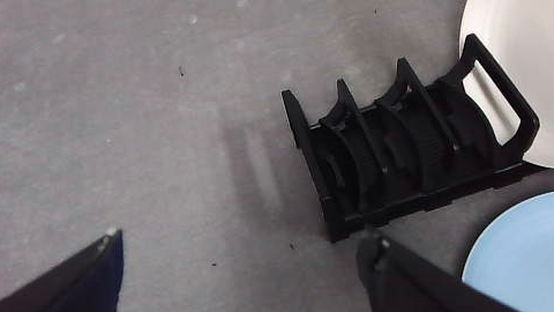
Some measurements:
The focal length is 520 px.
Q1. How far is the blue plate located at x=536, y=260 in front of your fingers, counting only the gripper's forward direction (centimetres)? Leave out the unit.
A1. 23.9

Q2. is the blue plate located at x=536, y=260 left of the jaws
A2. No

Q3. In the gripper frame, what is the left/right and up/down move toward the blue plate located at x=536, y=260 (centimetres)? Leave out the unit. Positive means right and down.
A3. 23.0, 16.2

